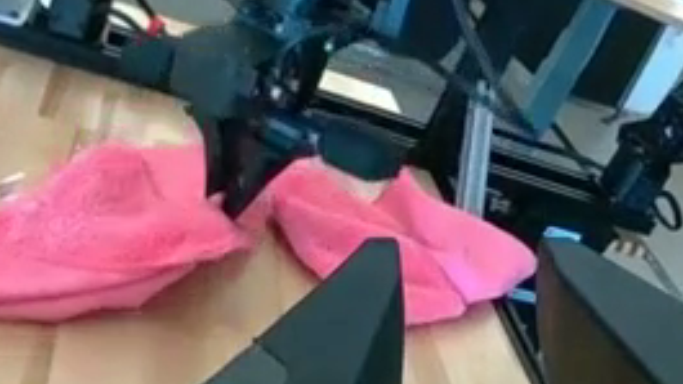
The spot at <269, 372> or the spot at <673, 266>, farther from camera?
=> The spot at <673, 266>
camera to the spot at <447, 42> distance pls
=> 18.2 inches
From where this photo was taken, how far away is the spot at <395, 277>?
=> 3.7 inches
Tell me the distance from the camera to the spot at <490, 42>.
=> 31.5 inches
distance camera the spot at <524, 351>
=> 24.9 inches
Quick one: depth of the spot at <632, 338>?
=> 3.0 inches
Between the spot at <673, 266> and the spot at <632, 338>, what's the distance?
=> 132.1 inches
